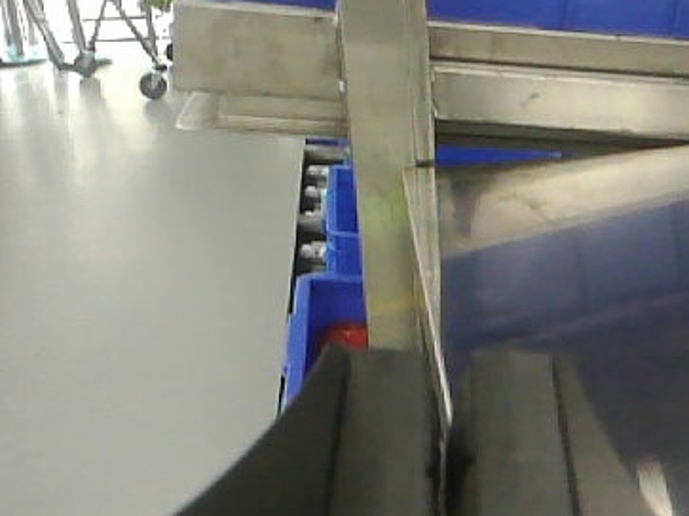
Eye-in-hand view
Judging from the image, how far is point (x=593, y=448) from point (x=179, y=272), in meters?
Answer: The distance separating point (x=593, y=448) and point (x=179, y=272) is roughly 2.279 m.
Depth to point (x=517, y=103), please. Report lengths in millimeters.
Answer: Point (x=517, y=103) appears at a camera distance of 672 mm.
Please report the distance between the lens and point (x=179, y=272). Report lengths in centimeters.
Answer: Point (x=179, y=272) sits 233.1 cm from the camera.
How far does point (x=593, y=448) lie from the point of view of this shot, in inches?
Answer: Point (x=593, y=448) sits 3.6 in from the camera.
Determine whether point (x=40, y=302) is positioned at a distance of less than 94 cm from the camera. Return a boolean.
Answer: false
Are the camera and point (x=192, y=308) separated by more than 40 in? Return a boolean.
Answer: true
